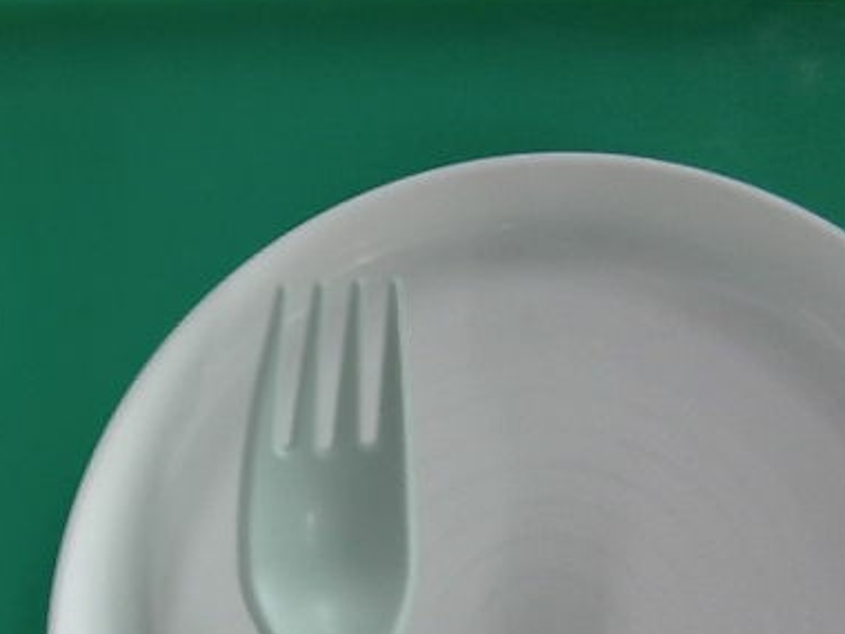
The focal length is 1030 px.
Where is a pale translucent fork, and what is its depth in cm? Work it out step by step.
Location: (327, 537)
Opposite edges: (250, 607), (405, 607)
Span in pixels = 405 - 250 = 155 px
Actual span ≈ 2.4 cm
Depth = focal length × actual span / span in pixels = 1030 × 2.4 / 155 = 15.9 cm
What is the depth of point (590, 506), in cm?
20.0
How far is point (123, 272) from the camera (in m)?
0.203
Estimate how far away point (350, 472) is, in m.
0.173
